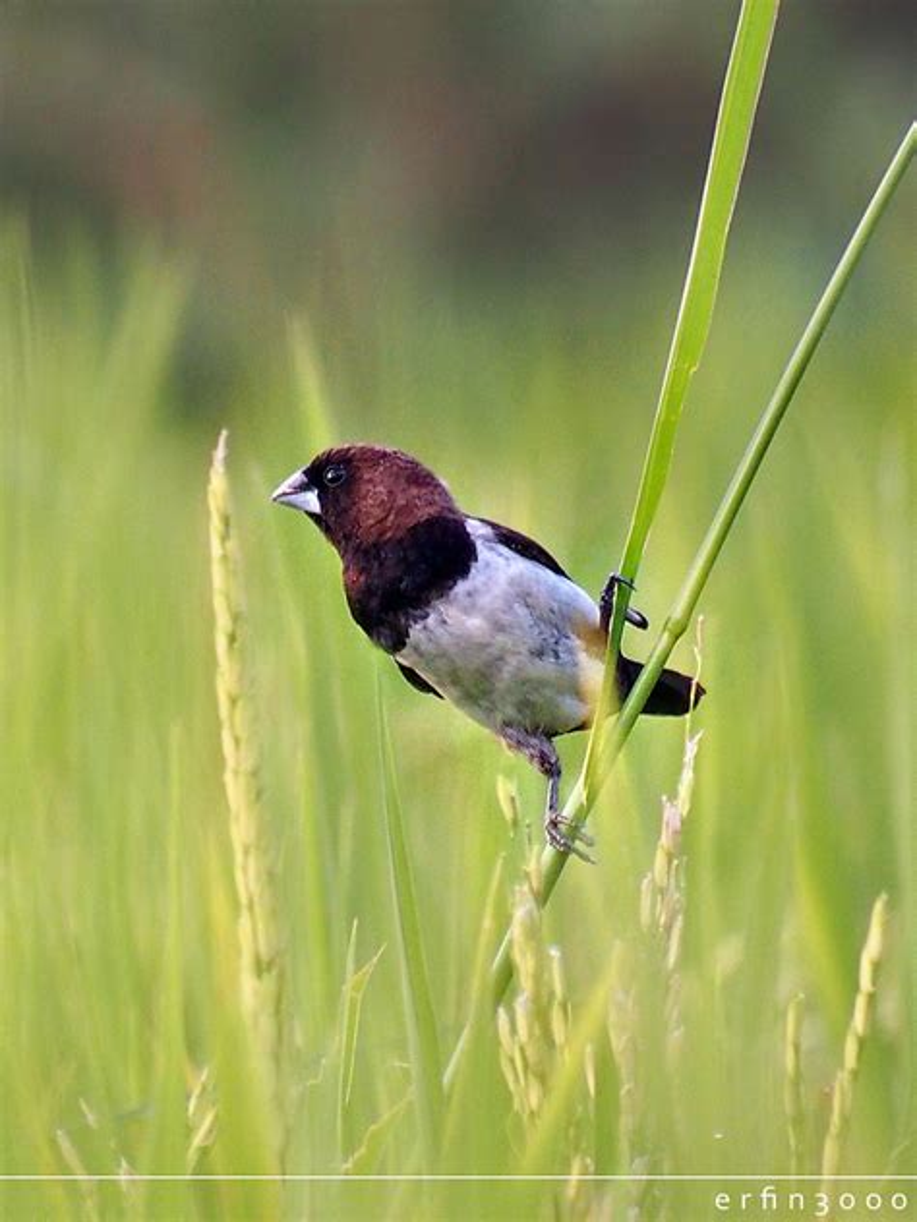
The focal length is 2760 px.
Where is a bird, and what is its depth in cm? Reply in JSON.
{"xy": [473, 610], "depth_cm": 60.9}
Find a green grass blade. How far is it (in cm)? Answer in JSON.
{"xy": [413, 961], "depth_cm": 48.6}
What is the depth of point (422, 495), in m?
0.612
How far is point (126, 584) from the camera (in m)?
0.620
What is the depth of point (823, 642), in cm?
63.7
